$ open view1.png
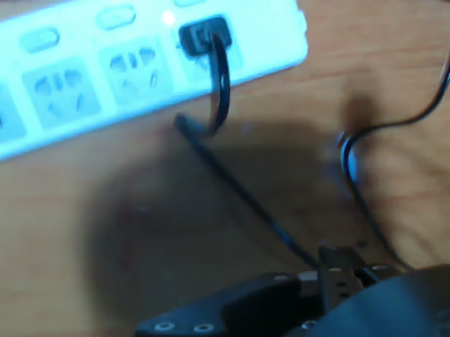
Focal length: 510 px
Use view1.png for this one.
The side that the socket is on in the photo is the left.
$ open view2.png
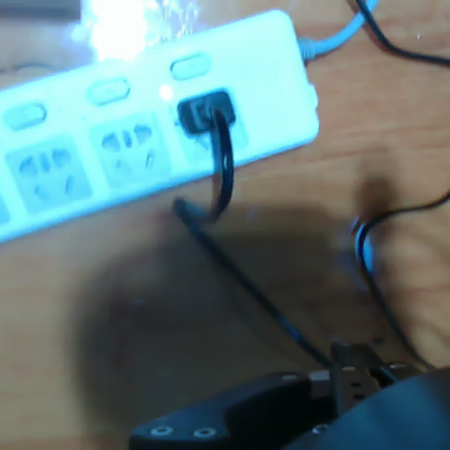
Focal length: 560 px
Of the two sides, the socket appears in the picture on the left.
